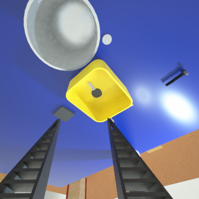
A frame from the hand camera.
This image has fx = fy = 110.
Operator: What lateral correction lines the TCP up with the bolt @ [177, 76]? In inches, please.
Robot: Right 8.5 inches.
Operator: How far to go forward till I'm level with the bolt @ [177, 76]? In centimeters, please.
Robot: 13.2 centimeters.
